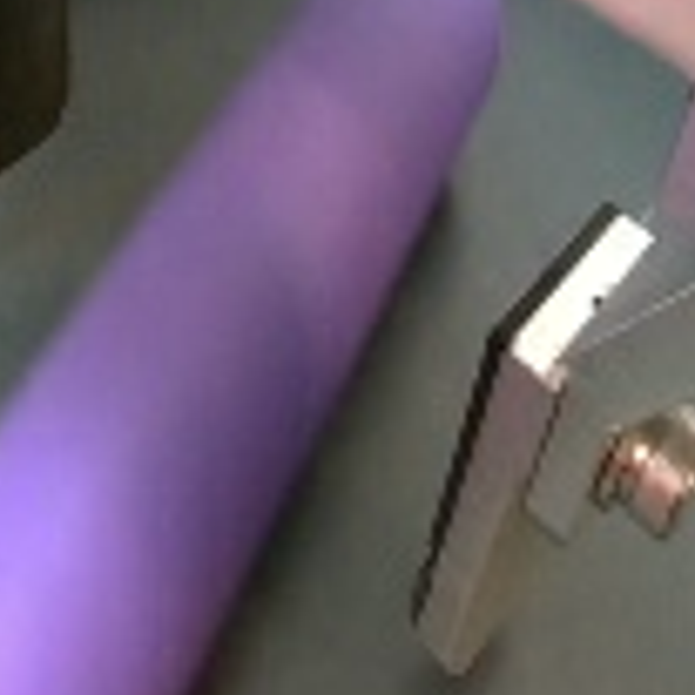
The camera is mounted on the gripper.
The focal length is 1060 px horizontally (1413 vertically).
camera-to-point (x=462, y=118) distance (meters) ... 0.19
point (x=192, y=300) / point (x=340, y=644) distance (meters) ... 0.04
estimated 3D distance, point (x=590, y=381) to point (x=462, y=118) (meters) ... 0.09
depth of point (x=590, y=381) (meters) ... 0.11
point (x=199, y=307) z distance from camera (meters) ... 0.14
